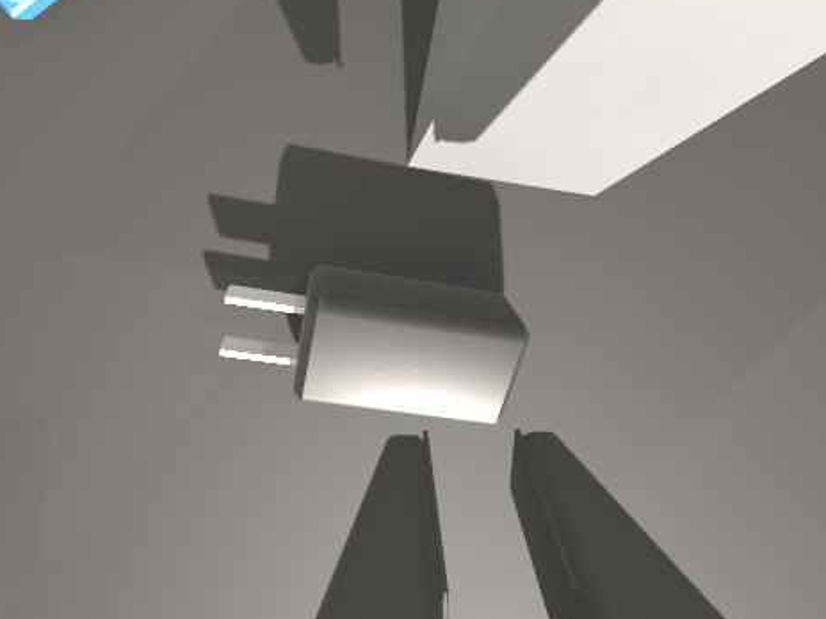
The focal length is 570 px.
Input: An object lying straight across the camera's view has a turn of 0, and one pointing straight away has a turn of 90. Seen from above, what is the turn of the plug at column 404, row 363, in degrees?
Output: 13°
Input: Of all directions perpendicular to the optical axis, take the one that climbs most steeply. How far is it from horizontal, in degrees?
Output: 26°
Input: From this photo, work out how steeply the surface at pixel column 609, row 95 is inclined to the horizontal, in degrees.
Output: 57°
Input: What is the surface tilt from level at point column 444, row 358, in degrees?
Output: 0°
